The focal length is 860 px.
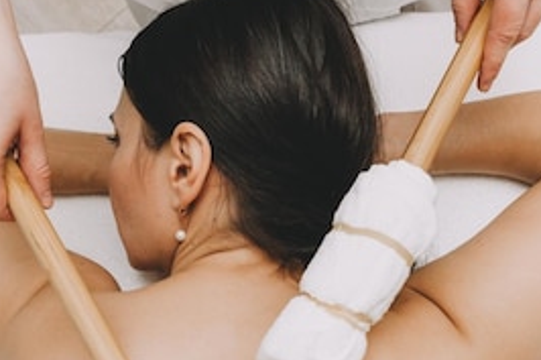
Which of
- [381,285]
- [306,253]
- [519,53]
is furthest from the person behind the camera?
[519,53]

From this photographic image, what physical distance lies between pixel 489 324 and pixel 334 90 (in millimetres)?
257

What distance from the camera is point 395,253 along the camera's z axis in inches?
27.1

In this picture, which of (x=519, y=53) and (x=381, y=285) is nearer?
(x=381, y=285)

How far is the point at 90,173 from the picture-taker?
1.06 m

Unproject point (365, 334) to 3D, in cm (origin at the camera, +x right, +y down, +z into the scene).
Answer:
(8, 13, 69)

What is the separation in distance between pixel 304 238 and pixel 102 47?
53 cm

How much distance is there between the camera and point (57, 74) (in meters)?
1.19

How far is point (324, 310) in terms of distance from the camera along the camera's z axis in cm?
67

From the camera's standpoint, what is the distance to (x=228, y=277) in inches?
30.7

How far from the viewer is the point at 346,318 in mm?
673

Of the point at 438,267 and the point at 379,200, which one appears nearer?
the point at 379,200

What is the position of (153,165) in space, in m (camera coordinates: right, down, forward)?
(-0.11, -0.01, 0.83)

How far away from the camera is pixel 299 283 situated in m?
0.74

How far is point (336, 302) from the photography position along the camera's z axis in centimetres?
67

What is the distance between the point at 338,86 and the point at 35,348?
1.25 feet

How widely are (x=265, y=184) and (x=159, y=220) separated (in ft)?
0.40

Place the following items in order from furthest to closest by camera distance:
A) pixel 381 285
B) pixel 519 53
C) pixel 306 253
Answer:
pixel 519 53 → pixel 306 253 → pixel 381 285

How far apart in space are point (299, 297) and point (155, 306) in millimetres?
152

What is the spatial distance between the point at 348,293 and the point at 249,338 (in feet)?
0.36

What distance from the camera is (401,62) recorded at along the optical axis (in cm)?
113

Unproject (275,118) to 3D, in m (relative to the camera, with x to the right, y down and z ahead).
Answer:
(0.00, -0.05, 0.79)
